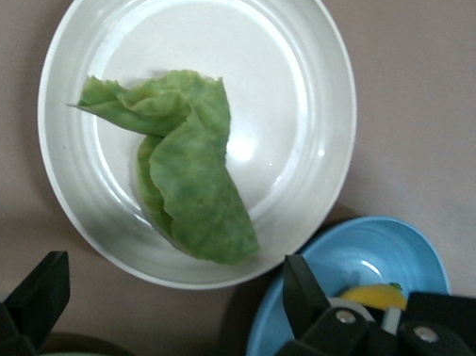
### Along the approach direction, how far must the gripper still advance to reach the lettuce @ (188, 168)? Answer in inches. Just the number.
1.3

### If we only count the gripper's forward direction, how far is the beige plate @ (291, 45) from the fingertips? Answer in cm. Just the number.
9.1

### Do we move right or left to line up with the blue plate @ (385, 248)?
right

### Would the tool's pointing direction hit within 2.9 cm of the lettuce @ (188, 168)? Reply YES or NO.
NO.

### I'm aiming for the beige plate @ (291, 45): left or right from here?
right

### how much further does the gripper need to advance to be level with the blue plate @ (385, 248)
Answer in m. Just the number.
0.122

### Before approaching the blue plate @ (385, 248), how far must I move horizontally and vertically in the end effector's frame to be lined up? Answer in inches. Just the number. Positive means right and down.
(6.2, 1.6)

